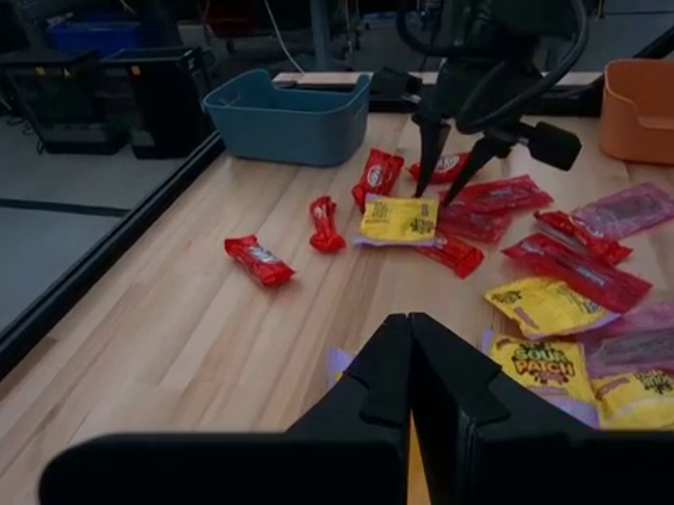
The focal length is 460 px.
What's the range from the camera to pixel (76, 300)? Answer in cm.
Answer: Roughly 43.9 cm.
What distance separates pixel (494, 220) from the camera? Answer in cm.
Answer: 45.4 cm from the camera.
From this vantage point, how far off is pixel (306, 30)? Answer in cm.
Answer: It's 292.5 cm away.
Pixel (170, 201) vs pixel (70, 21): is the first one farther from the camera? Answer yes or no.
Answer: no
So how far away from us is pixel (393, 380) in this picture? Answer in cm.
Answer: Its depth is about 7.1 cm.
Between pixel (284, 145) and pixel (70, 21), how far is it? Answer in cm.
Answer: approx 331.0 cm
